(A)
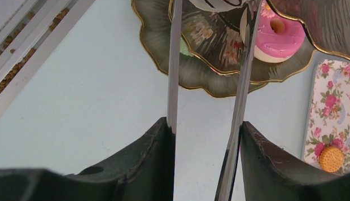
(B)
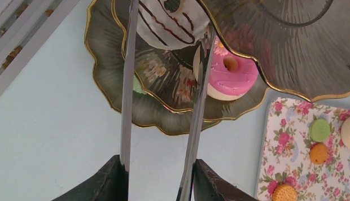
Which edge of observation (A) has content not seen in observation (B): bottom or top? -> Bottom
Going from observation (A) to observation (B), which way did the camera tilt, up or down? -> Up
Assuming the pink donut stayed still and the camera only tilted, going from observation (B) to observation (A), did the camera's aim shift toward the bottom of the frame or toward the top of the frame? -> Toward the bottom of the frame
